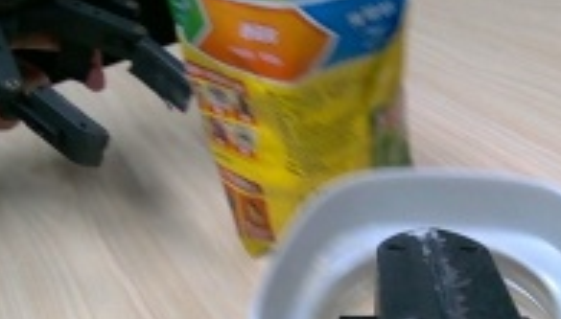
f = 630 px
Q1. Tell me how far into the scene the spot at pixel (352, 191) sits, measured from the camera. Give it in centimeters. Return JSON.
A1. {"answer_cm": 16.7}

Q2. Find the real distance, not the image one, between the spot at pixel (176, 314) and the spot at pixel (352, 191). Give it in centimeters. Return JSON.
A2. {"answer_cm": 15.6}

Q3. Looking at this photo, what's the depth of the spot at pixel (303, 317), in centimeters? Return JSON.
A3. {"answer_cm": 14.8}

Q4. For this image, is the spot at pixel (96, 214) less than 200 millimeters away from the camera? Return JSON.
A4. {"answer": false}

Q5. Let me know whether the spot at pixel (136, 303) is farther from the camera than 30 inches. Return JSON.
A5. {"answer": false}

